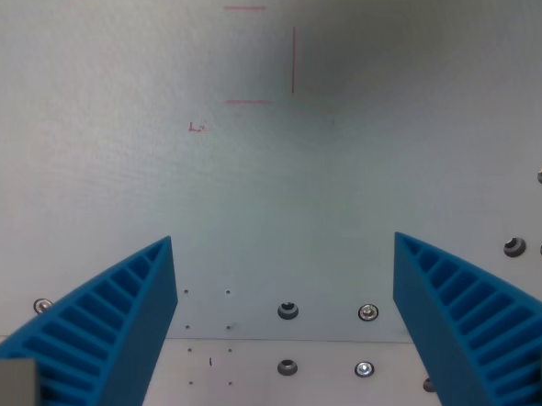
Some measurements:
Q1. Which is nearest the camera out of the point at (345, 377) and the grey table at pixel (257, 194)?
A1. The grey table at pixel (257, 194)

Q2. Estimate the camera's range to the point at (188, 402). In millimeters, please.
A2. 482 mm

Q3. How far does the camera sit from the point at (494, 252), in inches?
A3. 17.0 in

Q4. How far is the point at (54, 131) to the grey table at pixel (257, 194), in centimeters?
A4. 14.9 cm

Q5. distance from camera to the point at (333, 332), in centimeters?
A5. 45.8 cm

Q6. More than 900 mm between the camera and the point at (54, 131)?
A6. No

